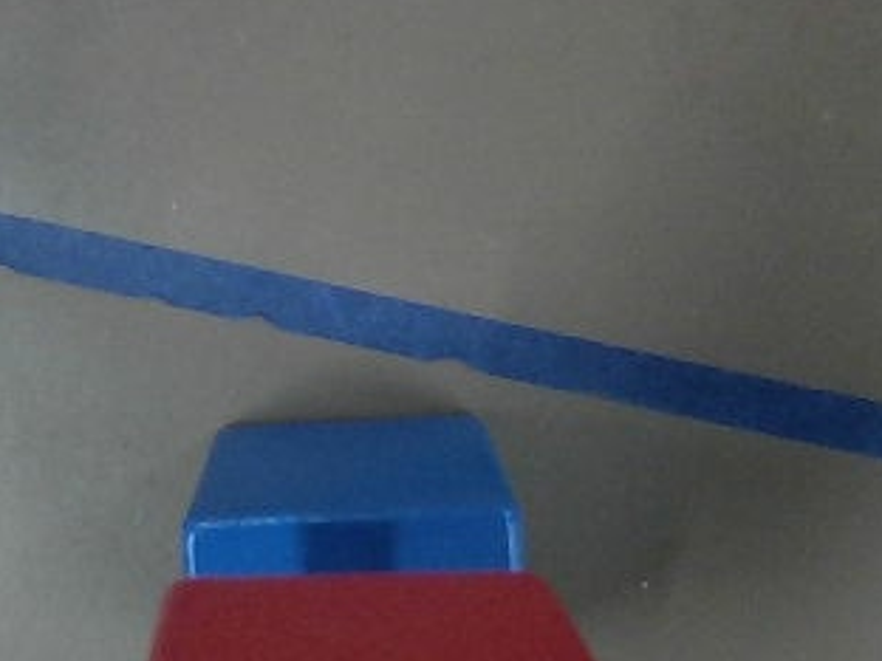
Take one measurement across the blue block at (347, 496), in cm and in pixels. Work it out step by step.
Physical span ≈ 4.8 cm
Edges: (194, 500), (511, 492)
Apparent span = √((511 - 194)² + (500 - 492)²) = 317 px
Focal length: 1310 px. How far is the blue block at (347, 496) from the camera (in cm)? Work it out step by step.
Distance from the camera = focal length · physical span / apparent span = 1310 · 4.8 / 317 = 19.8 cm
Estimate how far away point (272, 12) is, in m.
0.220
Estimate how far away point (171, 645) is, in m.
0.142
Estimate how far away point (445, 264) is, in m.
0.229
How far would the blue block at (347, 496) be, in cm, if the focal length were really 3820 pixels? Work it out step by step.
Distance from the camera = focal length · physical span / apparent span = 3820 · 4.8 / 317 = 57.8 cm
